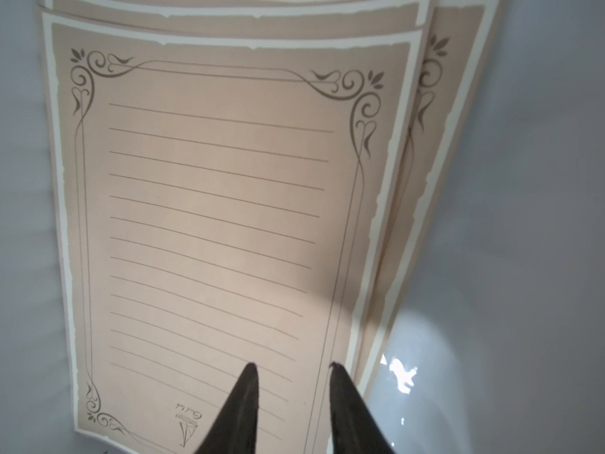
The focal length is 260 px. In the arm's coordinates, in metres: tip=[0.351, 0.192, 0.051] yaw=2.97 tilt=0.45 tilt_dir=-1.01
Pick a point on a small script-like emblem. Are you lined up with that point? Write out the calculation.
Small script-like emblem: at (188, 415)
Going straight down, the gripper lands at: (315, 327)
Gap right in the picture ~ -0.083 m
Gap up in the picture ~ -0.071 m
Picture right, in the arm's axes = (cos(yaw), sin(yaw)) = (cos(2.97), sin(2.97)) = (-0.985, 0.171)
Picture up, in the arm's axes = (-sin(yaw), cos(yaw)) = (-0.171, -0.985)
Move = gap right * picture right + gap up * picture up = -0.083 * (-0.985, 0.171) + (-0.071) * (-0.171, -0.985) = (0.094, 0.056) m
New position = tip + move = (0.351, 0.192) + (0.094, 0.056) = (0.445, 0.248) m
Length of the move = sqrt(0.094**2 + 0.056**2) = 0.109 m
Lined up (within 0.02 m)? 0.109 >= 0.02, so no
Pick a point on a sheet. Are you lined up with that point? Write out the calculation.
Sheet: at (226, 148)
Going straight down, the gripper lands at: (315, 327)
Gap right in the picture ~ -0.047 m
Gap up in the picture ~ 0.083 m
Picture right, in the arm's axes = (cos(yaw), sin(yaw)) = (cos(2.97), sin(2.97)) = (-0.985, 0.171)
Picture up, in the arm's axes = (-sin(yaw), cos(yaw)) = (-0.171, -0.985)
Move = gap right * picture right + gap up * picture up = -0.047 * (-0.985, 0.171) + 0.083 * (-0.171, -0.985) = (0.032, -0.090) m
New position = tip + move = (0.351, 0.192) + (0.032, -0.090) = (0.383, 0.102) m
Length of the move = sqrt(0.032**2 + (-0.090)**2) = 0.096 m
Lined up (within 0.02 m)? 0.096 >= 0.02, so no
